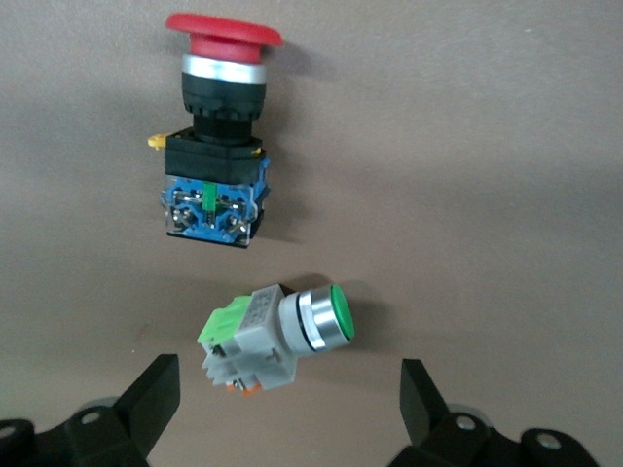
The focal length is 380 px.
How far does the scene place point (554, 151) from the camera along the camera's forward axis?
0.494 ft

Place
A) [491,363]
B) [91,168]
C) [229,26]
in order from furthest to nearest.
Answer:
[491,363]
[91,168]
[229,26]

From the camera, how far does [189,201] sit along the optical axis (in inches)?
5.47

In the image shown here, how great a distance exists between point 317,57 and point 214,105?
0.047 metres

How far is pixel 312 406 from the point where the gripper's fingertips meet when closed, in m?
0.053

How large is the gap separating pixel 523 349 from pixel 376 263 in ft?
0.287

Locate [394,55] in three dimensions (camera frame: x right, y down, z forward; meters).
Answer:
(0.030, -0.069, 0.142)

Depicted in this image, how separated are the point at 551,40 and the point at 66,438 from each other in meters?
0.201

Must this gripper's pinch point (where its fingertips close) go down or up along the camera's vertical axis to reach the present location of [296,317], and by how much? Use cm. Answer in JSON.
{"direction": "up", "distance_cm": 3.0}

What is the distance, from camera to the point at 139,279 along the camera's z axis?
18.5cm

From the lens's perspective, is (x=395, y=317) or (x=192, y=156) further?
(x=395, y=317)

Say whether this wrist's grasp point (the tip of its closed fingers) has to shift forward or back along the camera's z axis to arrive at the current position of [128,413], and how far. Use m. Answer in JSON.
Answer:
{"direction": "back", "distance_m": 0.050}

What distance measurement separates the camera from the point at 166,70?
150mm

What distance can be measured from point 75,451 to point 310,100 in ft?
0.440

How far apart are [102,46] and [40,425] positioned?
8.68 inches

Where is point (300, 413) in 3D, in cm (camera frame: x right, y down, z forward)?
(-0.8, 9.8, 20.9)

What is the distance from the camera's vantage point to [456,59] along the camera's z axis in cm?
14.1

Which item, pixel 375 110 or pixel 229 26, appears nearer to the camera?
pixel 229 26

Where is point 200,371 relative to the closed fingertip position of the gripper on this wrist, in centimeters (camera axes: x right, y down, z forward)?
(-5.2, 1.0, 3.9)

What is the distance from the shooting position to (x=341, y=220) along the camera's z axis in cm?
16.7

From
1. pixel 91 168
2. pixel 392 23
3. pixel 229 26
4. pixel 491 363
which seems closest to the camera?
pixel 229 26

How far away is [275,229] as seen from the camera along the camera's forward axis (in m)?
0.170

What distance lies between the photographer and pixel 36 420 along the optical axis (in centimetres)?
22.5

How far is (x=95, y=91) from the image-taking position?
155 mm

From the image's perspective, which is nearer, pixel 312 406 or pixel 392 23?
pixel 392 23

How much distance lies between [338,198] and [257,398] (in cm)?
12.1

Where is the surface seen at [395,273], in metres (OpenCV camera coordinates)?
(0.037, 0.017, 0.174)
